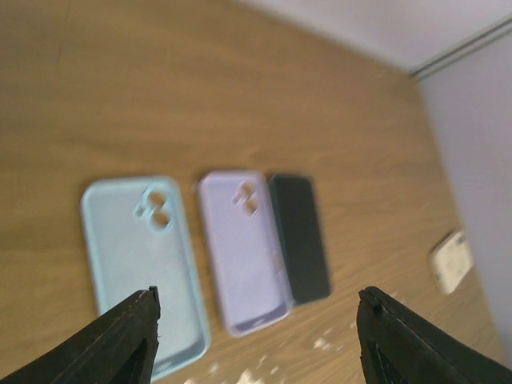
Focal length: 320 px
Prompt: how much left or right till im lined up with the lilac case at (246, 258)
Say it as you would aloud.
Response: Left: ten millimetres

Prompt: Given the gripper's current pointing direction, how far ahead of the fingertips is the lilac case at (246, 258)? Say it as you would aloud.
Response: One hundred eighty-two millimetres

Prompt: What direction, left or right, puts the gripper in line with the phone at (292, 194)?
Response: Right

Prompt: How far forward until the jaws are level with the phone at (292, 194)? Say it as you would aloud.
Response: Two hundred sixty-one millimetres

